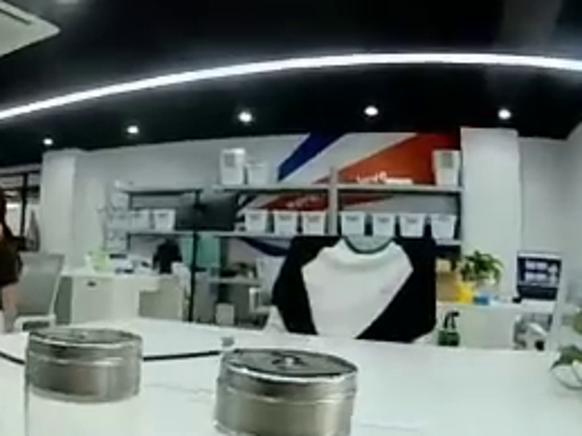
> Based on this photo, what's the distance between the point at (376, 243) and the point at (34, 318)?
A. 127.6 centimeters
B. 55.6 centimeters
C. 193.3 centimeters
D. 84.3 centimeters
C. 193.3 centimeters
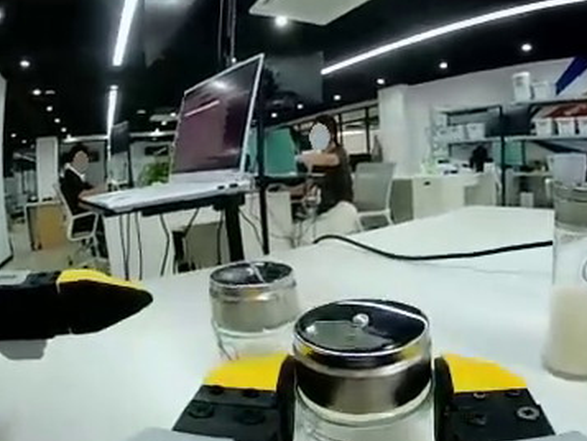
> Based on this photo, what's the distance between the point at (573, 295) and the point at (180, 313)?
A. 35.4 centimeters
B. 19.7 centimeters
A. 35.4 centimeters
